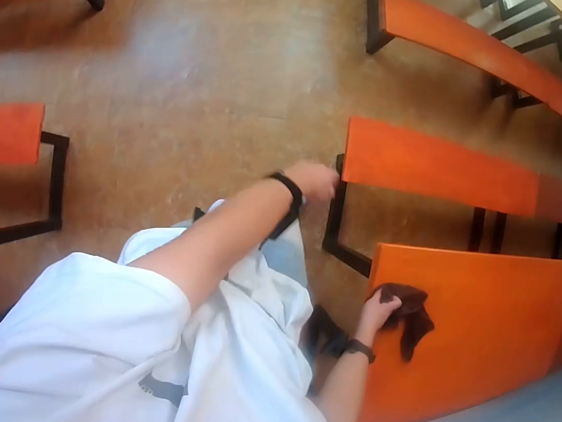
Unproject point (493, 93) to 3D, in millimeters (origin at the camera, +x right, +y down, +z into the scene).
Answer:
(1354, -718, 1562)

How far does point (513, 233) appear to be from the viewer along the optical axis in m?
1.644

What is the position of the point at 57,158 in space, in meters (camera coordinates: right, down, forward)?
(-1.098, -0.255, 1.263)

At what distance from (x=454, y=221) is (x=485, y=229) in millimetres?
256

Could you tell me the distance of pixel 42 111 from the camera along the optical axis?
2.983ft

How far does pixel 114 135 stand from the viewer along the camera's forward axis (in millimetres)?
1319

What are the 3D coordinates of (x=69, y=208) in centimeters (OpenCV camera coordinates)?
(-101.7, -0.4, 128.3)

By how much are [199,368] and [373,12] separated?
176.2 cm

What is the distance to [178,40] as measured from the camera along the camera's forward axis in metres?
1.324

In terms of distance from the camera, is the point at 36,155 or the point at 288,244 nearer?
the point at 288,244

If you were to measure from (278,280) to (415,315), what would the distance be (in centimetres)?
45.6

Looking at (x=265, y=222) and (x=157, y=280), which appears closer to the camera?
(x=157, y=280)

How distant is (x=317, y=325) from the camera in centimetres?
141.2

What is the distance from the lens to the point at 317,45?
1.458 m

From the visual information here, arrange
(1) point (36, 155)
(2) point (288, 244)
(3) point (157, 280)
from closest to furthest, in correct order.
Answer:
(3) point (157, 280) → (2) point (288, 244) → (1) point (36, 155)

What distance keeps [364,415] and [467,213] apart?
52.52 inches

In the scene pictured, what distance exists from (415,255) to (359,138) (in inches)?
19.71

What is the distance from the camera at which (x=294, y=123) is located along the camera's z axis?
148.9 centimetres

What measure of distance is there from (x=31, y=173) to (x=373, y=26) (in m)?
1.878

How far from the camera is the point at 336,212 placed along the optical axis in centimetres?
149.2

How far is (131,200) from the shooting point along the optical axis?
1343mm

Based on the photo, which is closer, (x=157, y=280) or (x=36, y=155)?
(x=157, y=280)

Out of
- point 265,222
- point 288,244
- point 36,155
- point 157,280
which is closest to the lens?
point 157,280
